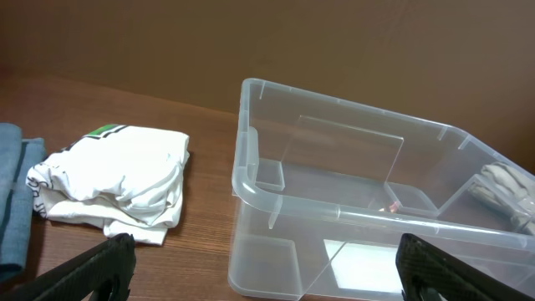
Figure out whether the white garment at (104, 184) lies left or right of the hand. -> Relative to the end effector, the white garment at (104, 184) falls on the left.
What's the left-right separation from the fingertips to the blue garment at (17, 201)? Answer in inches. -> Taken left-right from the claw, the blue garment at (17, 201) is located 9.2 in left.
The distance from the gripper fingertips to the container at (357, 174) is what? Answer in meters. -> From the fingertips, the distance to the container at (357, 174) comes to 0.442 m.
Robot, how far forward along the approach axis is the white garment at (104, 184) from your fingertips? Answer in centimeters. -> Moving straight along its axis, the tool tip reaches the level of the white garment at (104, 184) after 16.2 cm.
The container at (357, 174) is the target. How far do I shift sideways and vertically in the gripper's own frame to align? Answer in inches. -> The in-plane displacement from the gripper axis to the container at (357, 174) amounts to 6.5 in right and 7.4 in down.
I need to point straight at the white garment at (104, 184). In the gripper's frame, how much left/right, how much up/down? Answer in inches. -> The in-plane displacement from the gripper axis to the white garment at (104, 184) amounts to 6.6 in left and 3.1 in down.
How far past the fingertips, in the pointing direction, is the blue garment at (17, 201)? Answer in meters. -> Looking down the gripper's axis, the fingertips are behind the blue garment at (17, 201) by 0.133 m.
